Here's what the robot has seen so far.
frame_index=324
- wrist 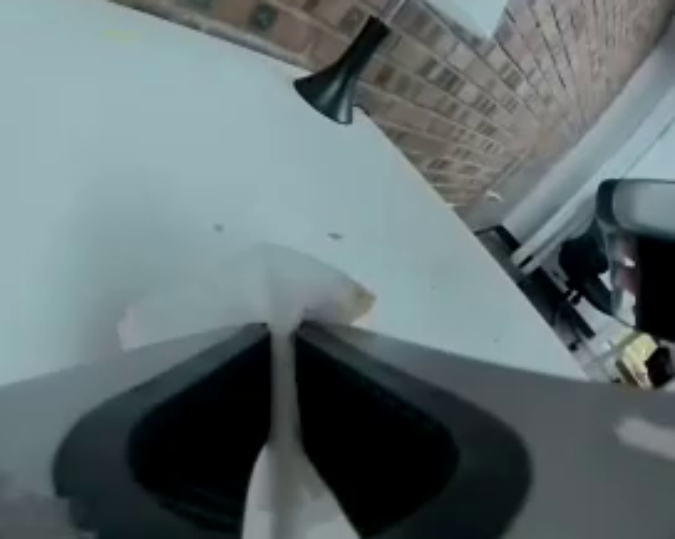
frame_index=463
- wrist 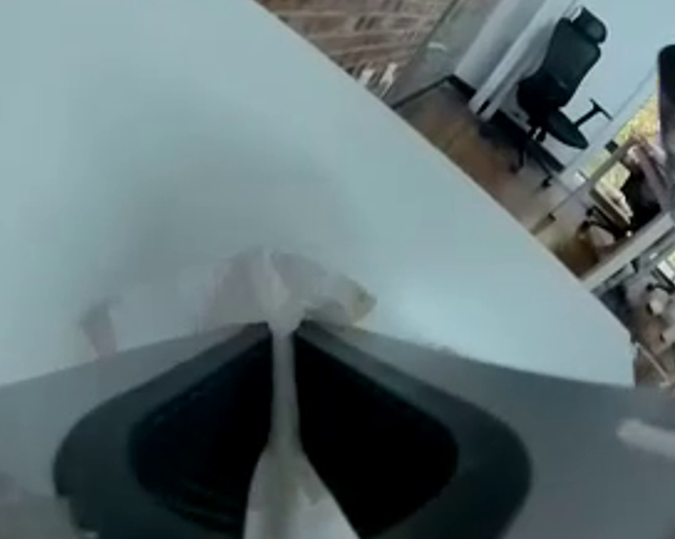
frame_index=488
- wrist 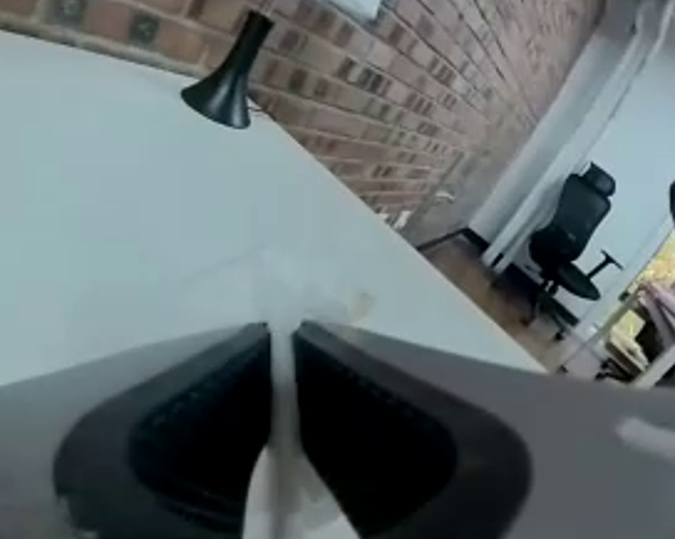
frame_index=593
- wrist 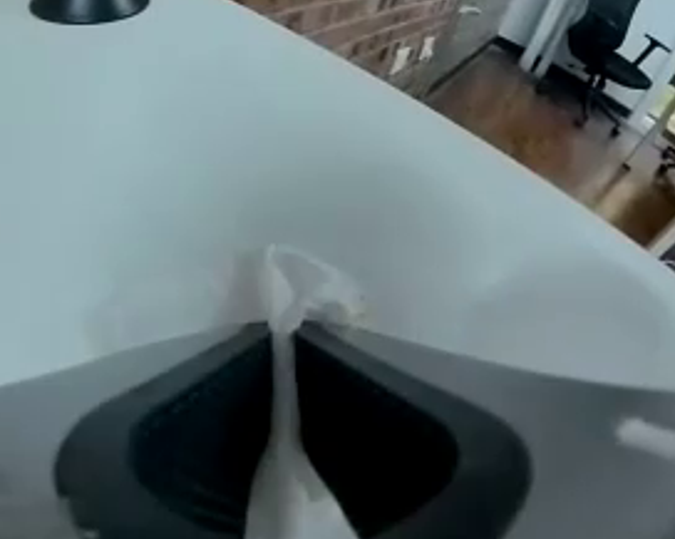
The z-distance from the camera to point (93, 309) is eleven centimetres.
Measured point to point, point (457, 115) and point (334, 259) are one hundred eighty-six centimetres apart.
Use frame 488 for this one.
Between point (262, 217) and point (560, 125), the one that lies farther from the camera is point (560, 125).
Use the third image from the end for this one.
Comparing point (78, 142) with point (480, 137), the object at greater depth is point (480, 137).
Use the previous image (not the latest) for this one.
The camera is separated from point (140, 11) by thirty-four centimetres.
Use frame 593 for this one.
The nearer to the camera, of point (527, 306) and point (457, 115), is point (527, 306).
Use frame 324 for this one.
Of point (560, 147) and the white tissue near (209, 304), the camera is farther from point (560, 147).
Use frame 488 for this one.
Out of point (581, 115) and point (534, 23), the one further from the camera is point (581, 115).
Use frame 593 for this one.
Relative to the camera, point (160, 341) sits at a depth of twelve centimetres.
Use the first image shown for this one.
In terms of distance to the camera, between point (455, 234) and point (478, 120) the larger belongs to point (478, 120).
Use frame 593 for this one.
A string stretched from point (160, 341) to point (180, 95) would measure thirteen centimetres.
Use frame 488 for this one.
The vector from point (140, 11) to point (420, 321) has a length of forty-seven centimetres.
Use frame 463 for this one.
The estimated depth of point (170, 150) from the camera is fifteen centimetres.
